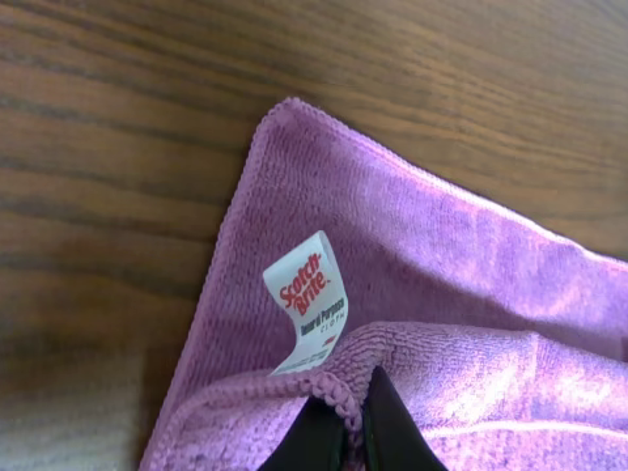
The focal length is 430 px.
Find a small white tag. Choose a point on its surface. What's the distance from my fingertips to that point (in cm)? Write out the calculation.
Where the fingertips would meet: pixel (347, 386), depth: about 9.5 cm
Small white tag: pixel (308, 300), depth: about 14.2 cm
Forward = object depth - fingertip depth = 14.2 - 9.5 = 4.7 cm
Right of the fingertips: about -1.4 cm
Down from the fingertips: about -1.2 cm
Straight-line distance = sqrt(forward^2 + right^2 + down^2) = sqrt(4.7^2 + (-1.4)^2 + (-1.2)^2) = 5.0 cm
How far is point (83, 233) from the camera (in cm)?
11.3
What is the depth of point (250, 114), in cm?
14.2
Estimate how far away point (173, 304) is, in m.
0.125
